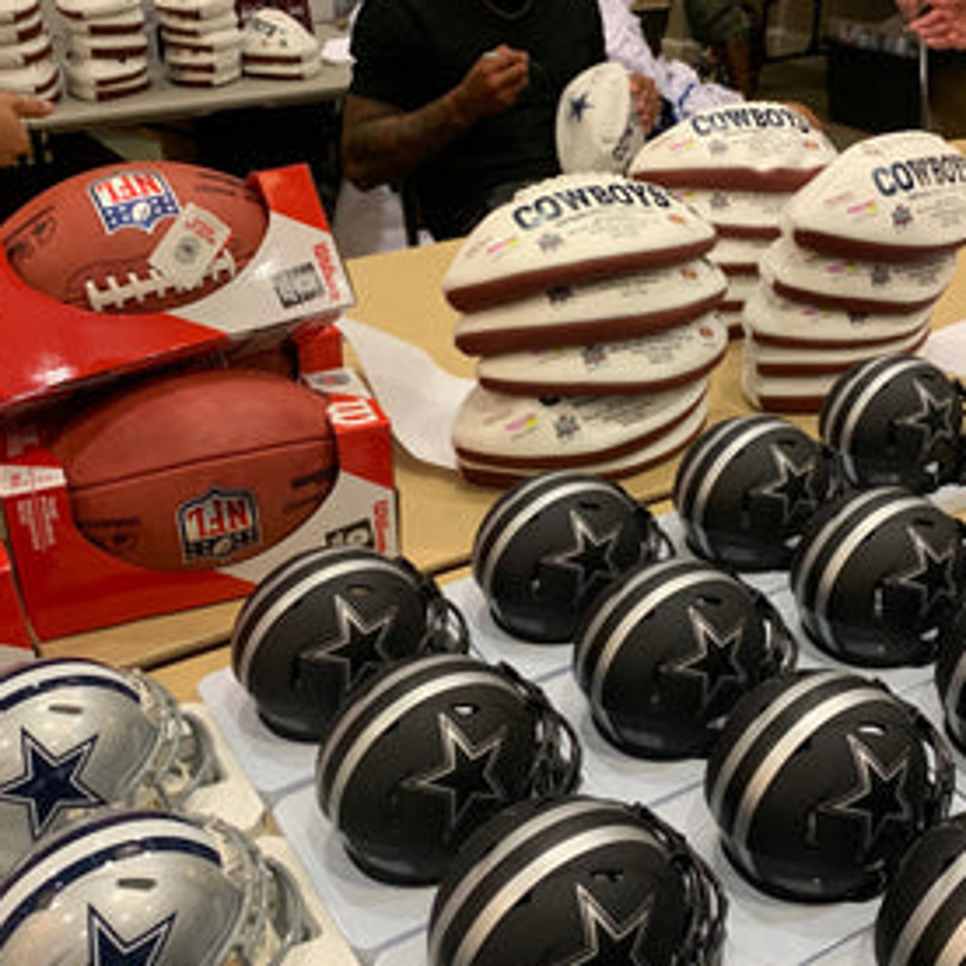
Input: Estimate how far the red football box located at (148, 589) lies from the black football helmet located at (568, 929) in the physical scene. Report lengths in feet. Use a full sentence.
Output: The 3D distance between the black football helmet located at (568, 929) and the red football box located at (148, 589) comes to 1.9 ft.
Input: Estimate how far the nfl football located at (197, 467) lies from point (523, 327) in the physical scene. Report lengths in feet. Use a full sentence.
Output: The 3D distance between point (523, 327) and the nfl football located at (197, 467) comes to 1.0 ft.
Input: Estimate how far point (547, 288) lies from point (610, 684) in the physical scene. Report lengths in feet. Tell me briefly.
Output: The 3D distance between point (610, 684) and point (547, 288) comes to 1.5 ft.
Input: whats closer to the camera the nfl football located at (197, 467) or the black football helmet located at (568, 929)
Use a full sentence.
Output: From the camera's viewpoint, the closer of the nfl football located at (197, 467) and the black football helmet located at (568, 929) is the black football helmet.
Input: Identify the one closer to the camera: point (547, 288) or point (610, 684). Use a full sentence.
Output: Point (547, 288) and point (610, 684) differ in depth, and the closer of them is point (610, 684).
